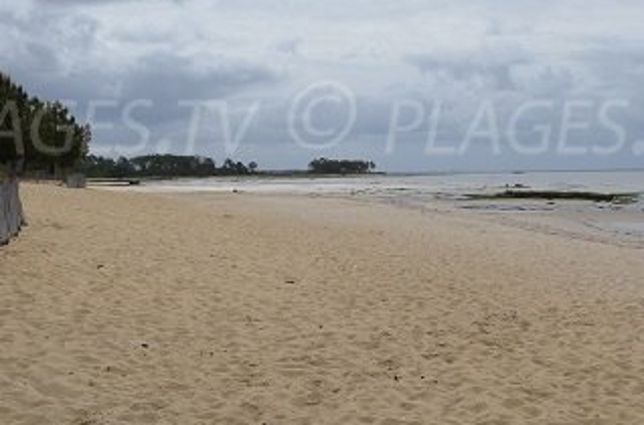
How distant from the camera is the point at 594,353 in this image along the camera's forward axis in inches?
396

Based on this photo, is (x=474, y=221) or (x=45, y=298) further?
(x=474, y=221)

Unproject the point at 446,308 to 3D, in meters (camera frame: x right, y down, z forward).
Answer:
(1.92, 1.47, 12.76)

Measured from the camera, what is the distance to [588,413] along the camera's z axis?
7689 millimetres

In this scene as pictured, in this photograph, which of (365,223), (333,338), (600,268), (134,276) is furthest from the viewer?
(365,223)

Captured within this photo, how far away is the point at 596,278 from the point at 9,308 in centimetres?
1112

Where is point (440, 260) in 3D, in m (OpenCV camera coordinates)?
(2.71, 1.08, 18.91)

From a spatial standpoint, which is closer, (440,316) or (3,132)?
(440,316)

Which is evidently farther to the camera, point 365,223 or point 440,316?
point 365,223

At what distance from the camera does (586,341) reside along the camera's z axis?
1072 centimetres

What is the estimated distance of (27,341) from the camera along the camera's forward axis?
30.5 ft

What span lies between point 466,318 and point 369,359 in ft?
9.33

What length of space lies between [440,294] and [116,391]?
7142mm

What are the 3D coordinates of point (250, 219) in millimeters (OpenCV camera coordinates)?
(-2524, 235, 29953)

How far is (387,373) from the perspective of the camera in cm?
906

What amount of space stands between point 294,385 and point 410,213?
3182 cm

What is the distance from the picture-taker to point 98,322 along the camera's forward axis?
10.5 m

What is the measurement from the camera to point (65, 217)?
22.4m

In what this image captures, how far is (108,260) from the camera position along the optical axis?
1507 cm

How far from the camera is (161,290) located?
12847 millimetres

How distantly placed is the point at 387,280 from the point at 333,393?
730 cm

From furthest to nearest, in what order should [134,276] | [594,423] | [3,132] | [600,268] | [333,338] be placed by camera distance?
[3,132] → [600,268] → [134,276] → [333,338] → [594,423]

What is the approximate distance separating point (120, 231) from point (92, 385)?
12.1 m
